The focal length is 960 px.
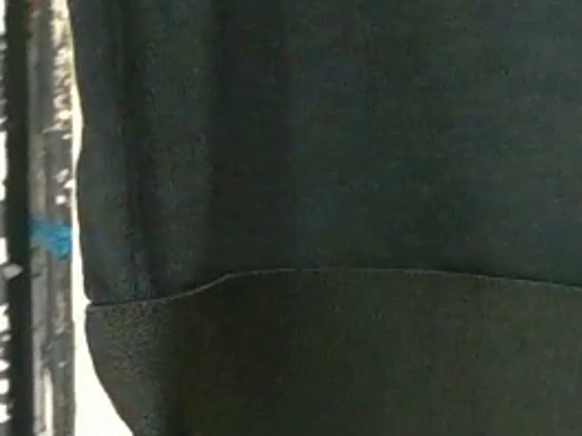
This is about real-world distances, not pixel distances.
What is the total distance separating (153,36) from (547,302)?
0.097 meters

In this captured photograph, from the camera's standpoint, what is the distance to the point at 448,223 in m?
0.205

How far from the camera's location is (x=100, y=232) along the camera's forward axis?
0.186 m

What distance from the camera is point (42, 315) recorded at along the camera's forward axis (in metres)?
0.261

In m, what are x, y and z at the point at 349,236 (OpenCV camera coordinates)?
(0.012, 0.004, 0.208)

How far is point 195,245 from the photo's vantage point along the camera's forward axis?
0.652ft

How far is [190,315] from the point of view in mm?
189

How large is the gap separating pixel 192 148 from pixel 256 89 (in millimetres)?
19

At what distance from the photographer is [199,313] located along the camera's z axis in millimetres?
192

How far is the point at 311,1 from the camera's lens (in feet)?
0.675

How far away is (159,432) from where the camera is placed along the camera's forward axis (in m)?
0.154

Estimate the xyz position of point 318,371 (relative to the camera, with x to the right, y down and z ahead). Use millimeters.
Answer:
(5, 32, 205)

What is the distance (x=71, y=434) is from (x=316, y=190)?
10.6cm

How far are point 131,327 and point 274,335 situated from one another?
38 mm

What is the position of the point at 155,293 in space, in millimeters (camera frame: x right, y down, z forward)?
(-27, 15, 187)

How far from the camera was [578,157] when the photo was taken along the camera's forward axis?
0.194 meters

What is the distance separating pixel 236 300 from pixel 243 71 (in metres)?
0.049
